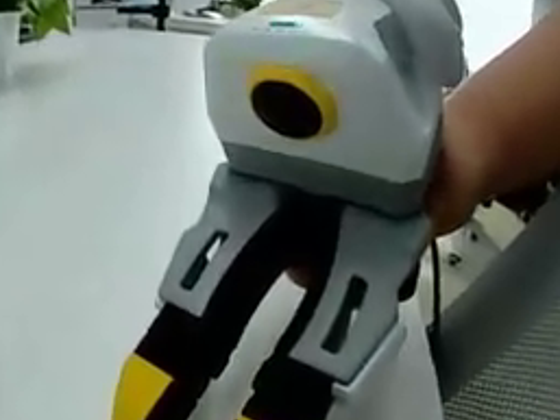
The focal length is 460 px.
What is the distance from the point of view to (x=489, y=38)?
4687 mm

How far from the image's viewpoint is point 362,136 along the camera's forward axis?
0.134 meters

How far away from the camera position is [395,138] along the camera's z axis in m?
0.132

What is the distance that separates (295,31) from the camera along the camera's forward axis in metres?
0.121

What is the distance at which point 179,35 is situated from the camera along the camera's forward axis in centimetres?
165.5

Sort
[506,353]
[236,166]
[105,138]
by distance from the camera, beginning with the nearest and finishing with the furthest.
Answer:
[236,166] < [506,353] < [105,138]

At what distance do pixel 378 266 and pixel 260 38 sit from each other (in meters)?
0.078

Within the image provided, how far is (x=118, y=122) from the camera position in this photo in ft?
1.663

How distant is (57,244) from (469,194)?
0.233 metres

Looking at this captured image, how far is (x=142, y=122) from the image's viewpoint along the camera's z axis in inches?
20.48

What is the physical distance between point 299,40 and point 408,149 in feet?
0.143

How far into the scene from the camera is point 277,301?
260 mm

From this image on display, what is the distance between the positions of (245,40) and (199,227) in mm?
76

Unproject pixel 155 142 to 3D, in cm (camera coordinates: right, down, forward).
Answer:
(-12.4, -7.2, 46.2)

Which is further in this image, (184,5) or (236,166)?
(184,5)

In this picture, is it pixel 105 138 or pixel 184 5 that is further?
pixel 184 5

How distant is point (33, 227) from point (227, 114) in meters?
0.194

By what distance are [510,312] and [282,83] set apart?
0.664ft

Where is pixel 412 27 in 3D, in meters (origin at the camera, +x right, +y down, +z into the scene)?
(0.042, -0.055, 0.126)

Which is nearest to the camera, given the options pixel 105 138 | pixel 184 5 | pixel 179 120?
pixel 105 138

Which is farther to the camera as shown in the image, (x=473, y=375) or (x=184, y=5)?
(x=184, y=5)

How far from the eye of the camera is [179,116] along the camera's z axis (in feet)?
1.862

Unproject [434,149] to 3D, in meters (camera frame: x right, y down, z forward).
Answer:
(0.054, -0.023, 0.154)
